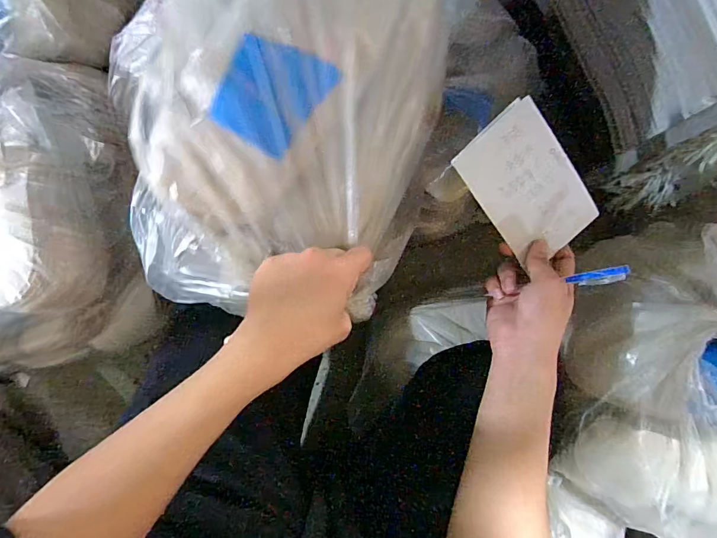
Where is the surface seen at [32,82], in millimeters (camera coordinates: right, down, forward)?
(-403, -231, 516)

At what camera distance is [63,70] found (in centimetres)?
56.3

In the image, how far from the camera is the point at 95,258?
495 millimetres

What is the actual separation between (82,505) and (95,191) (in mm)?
392

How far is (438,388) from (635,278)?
260 mm

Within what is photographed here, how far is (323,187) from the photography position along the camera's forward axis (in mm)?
376

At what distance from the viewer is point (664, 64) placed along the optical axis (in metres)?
0.575

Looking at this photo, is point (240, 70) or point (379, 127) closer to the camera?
point (240, 70)

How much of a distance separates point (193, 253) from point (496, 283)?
0.310 meters

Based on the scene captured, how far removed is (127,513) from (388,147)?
1.173ft

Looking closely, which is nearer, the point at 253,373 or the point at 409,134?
the point at 253,373

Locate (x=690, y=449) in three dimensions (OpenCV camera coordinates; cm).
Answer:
(32.3, 17.5, 40.6)

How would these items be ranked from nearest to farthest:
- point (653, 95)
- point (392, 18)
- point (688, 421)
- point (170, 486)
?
1. point (170, 486)
2. point (392, 18)
3. point (688, 421)
4. point (653, 95)

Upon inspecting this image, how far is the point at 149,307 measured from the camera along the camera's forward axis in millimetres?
582

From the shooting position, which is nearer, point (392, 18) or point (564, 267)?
point (392, 18)

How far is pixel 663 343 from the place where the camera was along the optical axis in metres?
0.418

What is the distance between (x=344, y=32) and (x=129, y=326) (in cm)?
47.5

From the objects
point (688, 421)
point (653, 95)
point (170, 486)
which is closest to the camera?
point (170, 486)

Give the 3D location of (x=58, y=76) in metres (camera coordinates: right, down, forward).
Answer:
(-0.396, -0.254, 0.551)

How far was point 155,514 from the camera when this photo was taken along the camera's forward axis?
0.296 m

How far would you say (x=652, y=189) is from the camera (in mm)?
687

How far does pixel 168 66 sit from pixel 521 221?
35.4 centimetres

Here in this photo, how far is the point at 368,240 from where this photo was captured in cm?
41.9
